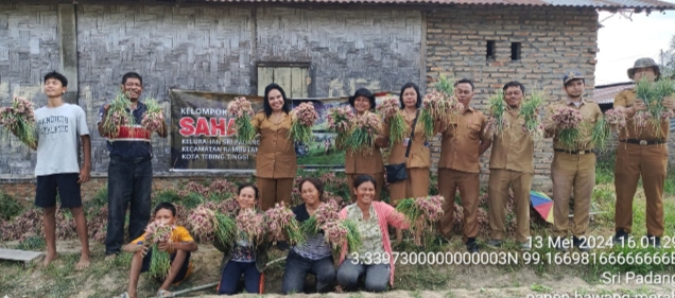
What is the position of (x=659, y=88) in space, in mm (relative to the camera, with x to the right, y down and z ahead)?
(3129, -588, 4512)

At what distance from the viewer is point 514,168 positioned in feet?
15.8

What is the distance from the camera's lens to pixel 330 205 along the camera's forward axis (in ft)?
13.4

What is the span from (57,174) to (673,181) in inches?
423

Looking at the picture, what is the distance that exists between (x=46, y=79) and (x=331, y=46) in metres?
3.83

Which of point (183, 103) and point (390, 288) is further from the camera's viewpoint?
point (183, 103)

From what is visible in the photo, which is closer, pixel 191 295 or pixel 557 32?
pixel 191 295

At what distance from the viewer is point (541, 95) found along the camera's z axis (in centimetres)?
470

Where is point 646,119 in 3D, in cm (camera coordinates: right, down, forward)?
(304, -29, 457)

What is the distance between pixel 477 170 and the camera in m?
4.88

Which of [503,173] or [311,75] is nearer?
[503,173]

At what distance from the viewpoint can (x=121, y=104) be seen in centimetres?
459

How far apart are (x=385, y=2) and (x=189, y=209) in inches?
160

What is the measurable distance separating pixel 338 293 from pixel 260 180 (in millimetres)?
1481

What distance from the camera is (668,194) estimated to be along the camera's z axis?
8625 mm

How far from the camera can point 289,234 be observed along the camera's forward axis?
4023 mm

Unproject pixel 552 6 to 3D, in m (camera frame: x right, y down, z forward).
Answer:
(3.26, -2.16, 7.05)

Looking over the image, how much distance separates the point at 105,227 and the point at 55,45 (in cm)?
295

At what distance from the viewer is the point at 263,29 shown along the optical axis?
702cm

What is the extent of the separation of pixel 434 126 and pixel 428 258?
4.78 feet

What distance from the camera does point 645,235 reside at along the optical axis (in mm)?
5230
